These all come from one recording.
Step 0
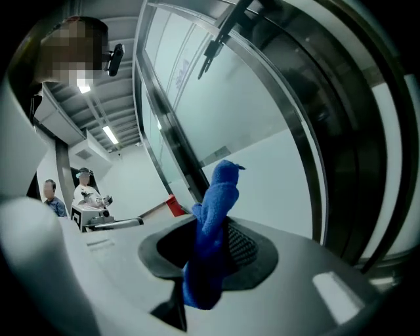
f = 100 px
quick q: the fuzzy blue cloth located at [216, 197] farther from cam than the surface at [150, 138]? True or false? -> false
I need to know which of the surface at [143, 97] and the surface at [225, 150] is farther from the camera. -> surface at [143, 97]
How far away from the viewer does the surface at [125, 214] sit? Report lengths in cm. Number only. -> 320.2
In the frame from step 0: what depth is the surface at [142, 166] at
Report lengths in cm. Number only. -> 384.9
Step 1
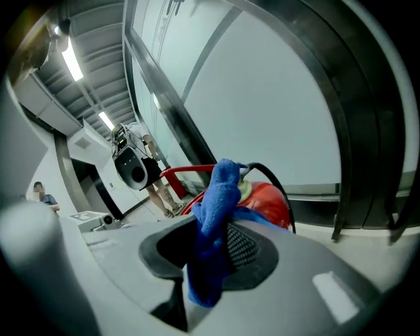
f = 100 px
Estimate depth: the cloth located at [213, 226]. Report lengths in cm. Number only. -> 8.4
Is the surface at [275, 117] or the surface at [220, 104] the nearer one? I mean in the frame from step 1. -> surface at [275, 117]
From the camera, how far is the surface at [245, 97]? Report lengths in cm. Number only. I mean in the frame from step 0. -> 27.7
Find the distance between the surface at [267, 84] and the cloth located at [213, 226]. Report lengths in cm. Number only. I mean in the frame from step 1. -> 36.9
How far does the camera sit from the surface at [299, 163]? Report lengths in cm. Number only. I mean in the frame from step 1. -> 27.0
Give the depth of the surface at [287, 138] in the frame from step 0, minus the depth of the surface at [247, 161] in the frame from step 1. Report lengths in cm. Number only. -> -21.2
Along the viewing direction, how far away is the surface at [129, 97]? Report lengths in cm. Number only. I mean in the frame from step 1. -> 224.8
